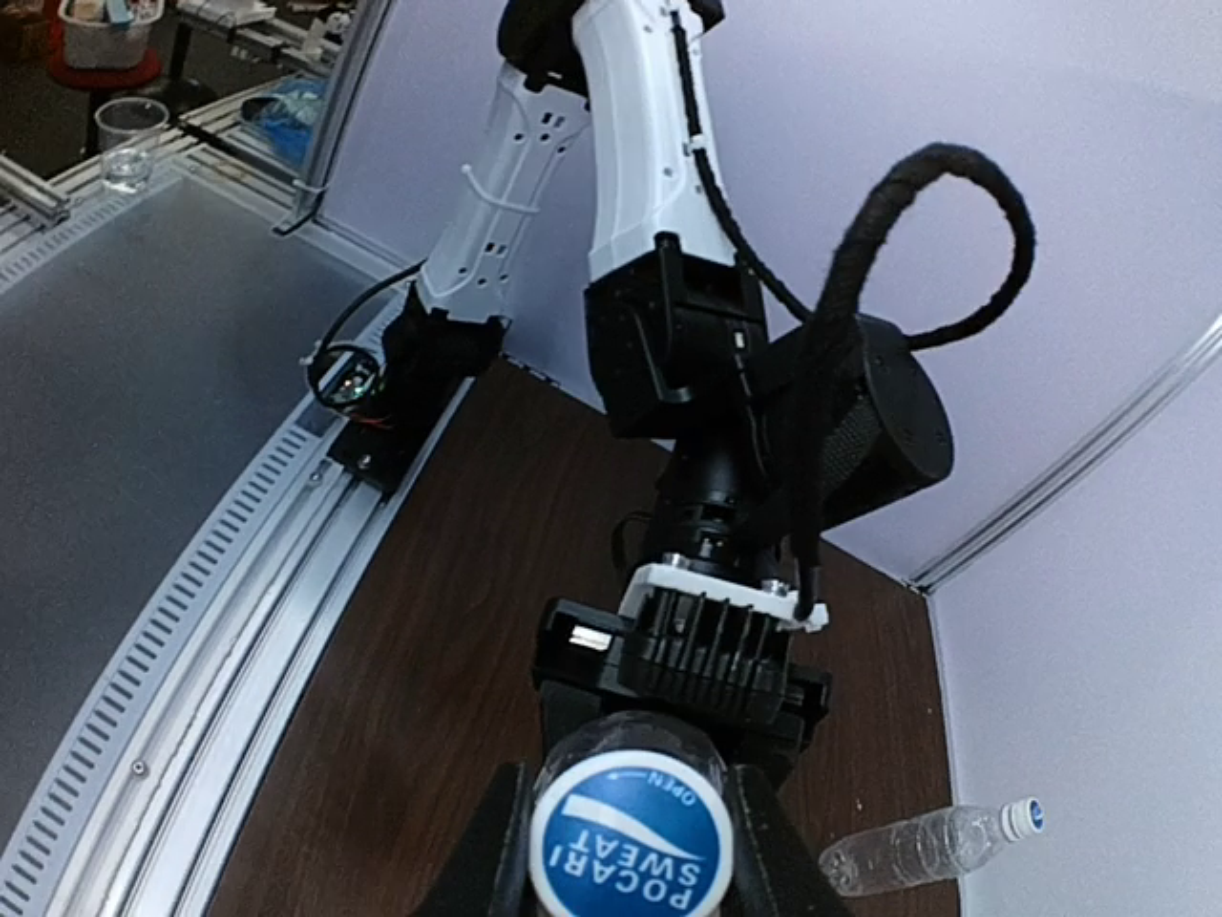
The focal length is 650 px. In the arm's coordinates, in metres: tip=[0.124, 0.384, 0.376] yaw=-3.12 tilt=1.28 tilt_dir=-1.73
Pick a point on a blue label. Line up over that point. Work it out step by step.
Blue label: pixel (631, 835)
Spot straight below the gripper: (630, 802)
Offset right in the picture ≈ -0.010 m
Offset up in the picture ≈ -0.011 m
Picture right, in the arm's axes = (cos(yaw), sin(yaw)) = (cos(-3.12), sin(-3.12)) = (-1.000, -0.022)
Picture up, in the arm's axes = (-sin(yaw), cos(yaw)) = (0.022, -1.000)
Move = offset right × picture right + offset up × picture up = -0.010 × (-1.000, -0.022) + (-0.011) × (0.022, -1.000) = (0.010, 0.011) m
Goal = tip + move = (0.124, 0.384) + (0.010, 0.011) = (0.134, 0.395) m
Length of the move = √(0.010² + 0.011²) = 0.015 m
Already lined up (within 0.02 m)? 0.015 < 0.02, so yes
